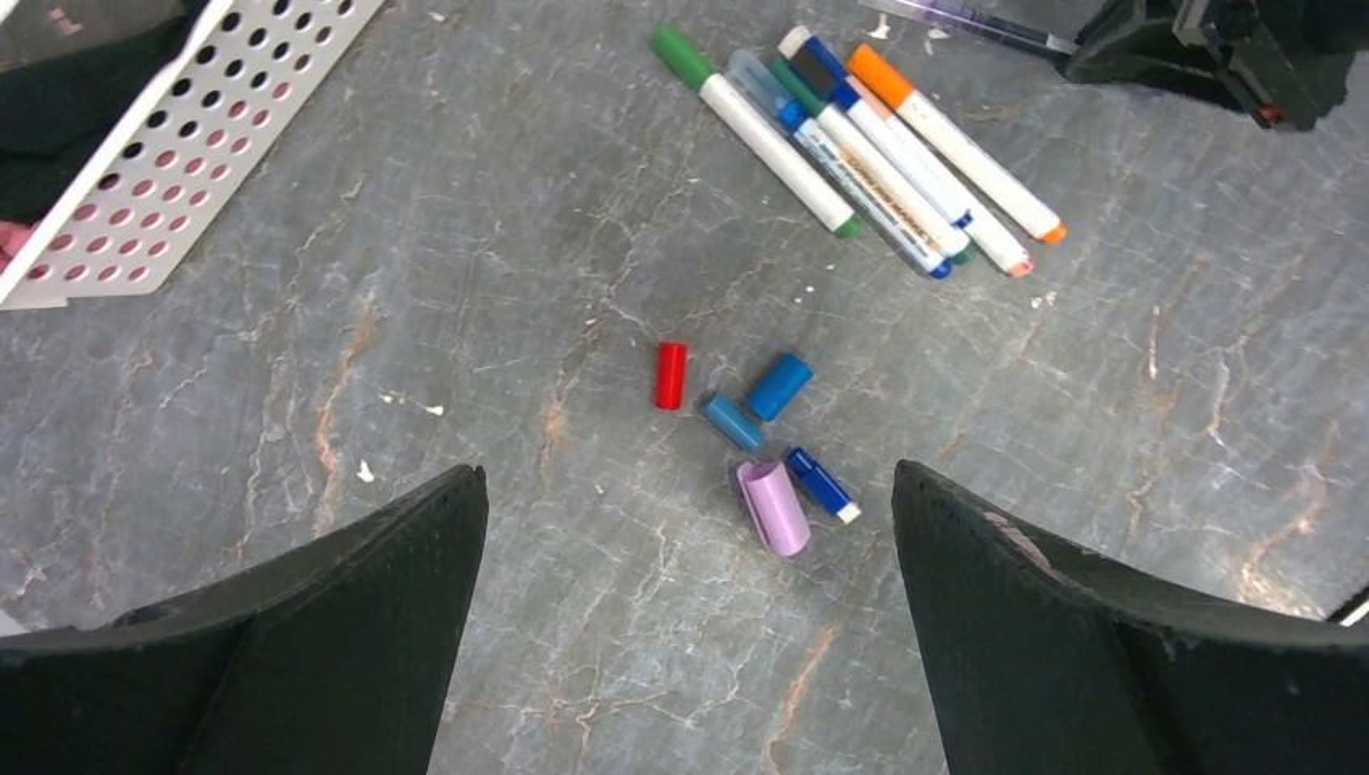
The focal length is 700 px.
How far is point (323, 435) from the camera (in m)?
0.33
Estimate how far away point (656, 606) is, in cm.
34.0
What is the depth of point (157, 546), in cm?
34.2
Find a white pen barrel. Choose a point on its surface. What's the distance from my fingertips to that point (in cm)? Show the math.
Where the fingertips would meet: pixel (686, 477), depth ≈ 14.9 cm
White pen barrel: pixel (720, 92), depth ≈ 30.1 cm
Ahead = object depth − fingertip depth = 30.1 − 14.9 = 15.2 cm
Right of the fingertips ≈ 1.3 cm
Down from the fingertips ≈ -14.7 cm
Total distance = √(ahead² + right² + down²) = √(15.2² + 1.3² + (-14.7)²) = 21.2 cm
